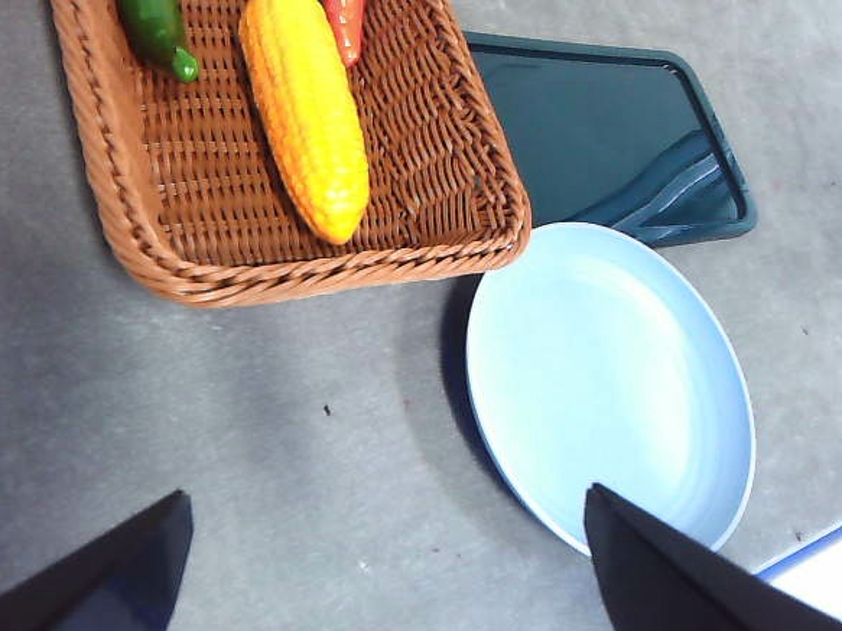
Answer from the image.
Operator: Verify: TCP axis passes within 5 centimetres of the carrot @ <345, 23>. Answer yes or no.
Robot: No
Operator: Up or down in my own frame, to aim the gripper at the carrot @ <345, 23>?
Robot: Up
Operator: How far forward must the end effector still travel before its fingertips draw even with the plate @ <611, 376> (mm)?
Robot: 265 millimetres
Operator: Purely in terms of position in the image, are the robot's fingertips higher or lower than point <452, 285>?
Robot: Lower
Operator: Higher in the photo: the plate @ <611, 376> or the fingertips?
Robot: The plate @ <611, 376>
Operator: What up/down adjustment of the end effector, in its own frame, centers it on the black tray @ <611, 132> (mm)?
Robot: 50 millimetres up
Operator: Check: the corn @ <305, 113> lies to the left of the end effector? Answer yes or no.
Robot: Yes
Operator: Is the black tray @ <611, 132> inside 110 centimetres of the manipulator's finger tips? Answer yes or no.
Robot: Yes
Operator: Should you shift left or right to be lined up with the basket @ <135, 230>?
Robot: Left
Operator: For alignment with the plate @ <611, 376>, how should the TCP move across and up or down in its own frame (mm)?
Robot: 134 millimetres right, then 86 millimetres down
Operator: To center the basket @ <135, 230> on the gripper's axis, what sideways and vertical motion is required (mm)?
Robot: 95 millimetres left, then 26 millimetres up
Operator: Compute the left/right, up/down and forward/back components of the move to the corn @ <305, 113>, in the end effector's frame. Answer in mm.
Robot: 40 millimetres left, then 66 millimetres up, then 217 millimetres forward
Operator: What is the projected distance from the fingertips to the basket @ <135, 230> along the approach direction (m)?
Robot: 0.137 metres
